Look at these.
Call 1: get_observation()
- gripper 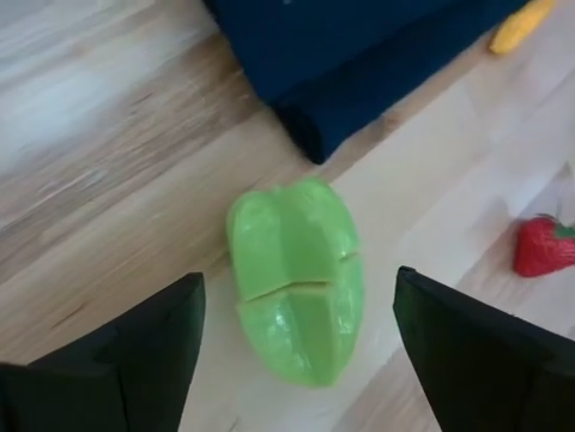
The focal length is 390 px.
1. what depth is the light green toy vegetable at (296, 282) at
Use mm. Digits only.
131
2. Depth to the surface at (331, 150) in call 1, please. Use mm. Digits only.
168
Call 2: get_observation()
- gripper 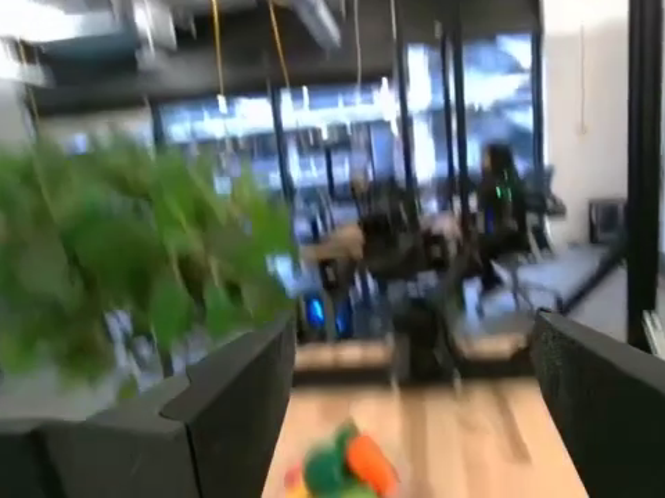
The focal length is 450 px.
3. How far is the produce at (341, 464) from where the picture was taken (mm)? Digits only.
498
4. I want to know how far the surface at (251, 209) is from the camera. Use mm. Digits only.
294
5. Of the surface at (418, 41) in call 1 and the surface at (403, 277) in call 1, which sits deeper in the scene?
surface at (418, 41) in call 1
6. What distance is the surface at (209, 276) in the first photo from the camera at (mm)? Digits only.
151
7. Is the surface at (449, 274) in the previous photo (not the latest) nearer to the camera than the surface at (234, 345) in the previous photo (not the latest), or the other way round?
surface at (234, 345) in the previous photo (not the latest)
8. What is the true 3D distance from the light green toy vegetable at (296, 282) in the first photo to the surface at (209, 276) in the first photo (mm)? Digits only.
39
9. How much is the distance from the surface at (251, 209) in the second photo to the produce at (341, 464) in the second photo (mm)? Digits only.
341
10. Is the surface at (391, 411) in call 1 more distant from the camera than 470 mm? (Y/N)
N
